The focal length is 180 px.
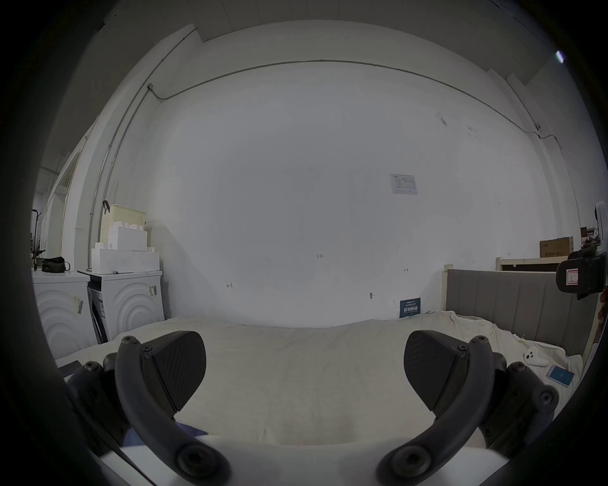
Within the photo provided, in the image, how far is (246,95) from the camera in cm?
134.8

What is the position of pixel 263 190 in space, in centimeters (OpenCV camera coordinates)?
(-29.1, -38.3, 123.4)

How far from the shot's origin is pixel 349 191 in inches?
47.14

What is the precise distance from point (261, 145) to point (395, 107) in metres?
1.322

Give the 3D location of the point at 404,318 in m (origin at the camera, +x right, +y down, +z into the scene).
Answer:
(0.680, 0.507, 1.028)

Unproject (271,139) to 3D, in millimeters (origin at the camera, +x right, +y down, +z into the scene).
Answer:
(-267, -841, 1271)

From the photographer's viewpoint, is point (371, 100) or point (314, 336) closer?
point (314, 336)

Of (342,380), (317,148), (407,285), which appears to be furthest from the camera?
(317,148)

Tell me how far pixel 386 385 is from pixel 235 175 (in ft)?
5.020

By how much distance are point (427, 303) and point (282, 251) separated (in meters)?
1.134

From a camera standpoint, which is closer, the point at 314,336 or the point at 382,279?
the point at 314,336

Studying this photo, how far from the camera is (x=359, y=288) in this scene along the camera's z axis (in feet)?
3.721

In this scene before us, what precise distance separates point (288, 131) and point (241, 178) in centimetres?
54.7

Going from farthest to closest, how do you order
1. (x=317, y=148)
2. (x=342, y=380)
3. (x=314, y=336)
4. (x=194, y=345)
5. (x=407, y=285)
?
(x=317, y=148) → (x=407, y=285) → (x=314, y=336) → (x=342, y=380) → (x=194, y=345)

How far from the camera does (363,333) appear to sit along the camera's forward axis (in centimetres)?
89.3

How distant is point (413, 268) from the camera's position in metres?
1.123

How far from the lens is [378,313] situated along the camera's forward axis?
110.7 cm

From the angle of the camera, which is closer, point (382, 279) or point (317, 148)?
point (382, 279)

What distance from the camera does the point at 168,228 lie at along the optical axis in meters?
1.268

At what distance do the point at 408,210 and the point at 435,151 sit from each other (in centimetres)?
71.4

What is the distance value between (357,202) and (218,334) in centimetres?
122.2

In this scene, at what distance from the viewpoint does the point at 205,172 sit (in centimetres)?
128.5

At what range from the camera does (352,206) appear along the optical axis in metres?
1.188
